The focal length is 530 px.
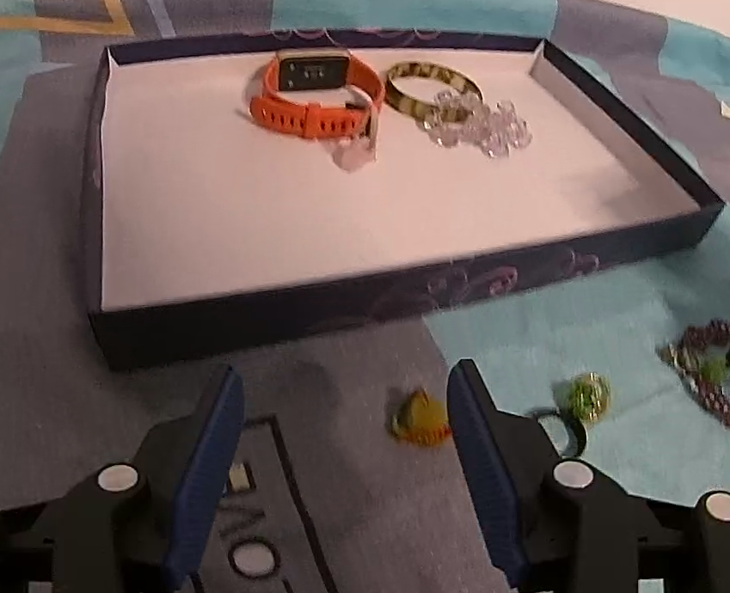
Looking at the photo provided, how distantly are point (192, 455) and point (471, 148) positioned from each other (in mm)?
232

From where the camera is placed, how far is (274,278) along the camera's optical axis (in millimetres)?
195

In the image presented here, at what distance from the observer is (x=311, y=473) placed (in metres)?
0.152

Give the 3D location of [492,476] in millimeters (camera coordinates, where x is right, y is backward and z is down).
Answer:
(22, -87, 32)

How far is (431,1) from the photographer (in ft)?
1.180

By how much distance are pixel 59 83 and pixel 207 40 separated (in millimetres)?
95

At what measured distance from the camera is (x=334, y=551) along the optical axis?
0.137 metres

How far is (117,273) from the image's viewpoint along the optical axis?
0.181 metres

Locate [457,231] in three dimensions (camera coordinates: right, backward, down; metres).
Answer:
(0.041, -0.228, -0.028)

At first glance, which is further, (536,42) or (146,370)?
(536,42)

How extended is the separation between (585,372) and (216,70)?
0.797 ft

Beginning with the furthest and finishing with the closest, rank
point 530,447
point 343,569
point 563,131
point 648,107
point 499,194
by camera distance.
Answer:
point 648,107
point 563,131
point 499,194
point 343,569
point 530,447

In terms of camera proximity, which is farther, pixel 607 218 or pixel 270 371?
pixel 607 218

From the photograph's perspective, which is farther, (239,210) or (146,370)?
(239,210)

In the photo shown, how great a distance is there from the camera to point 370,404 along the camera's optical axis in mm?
171

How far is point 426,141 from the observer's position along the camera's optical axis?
0.881 ft

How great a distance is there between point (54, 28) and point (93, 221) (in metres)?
0.225

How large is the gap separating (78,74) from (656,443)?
1.159ft

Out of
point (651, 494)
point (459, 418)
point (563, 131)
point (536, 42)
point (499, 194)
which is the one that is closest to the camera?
point (459, 418)

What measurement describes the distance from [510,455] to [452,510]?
73 millimetres

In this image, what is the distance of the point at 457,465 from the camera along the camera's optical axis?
16.1cm

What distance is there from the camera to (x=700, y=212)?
22.3 centimetres

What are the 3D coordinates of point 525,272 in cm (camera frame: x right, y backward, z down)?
(6.2, -19.8, -0.8)
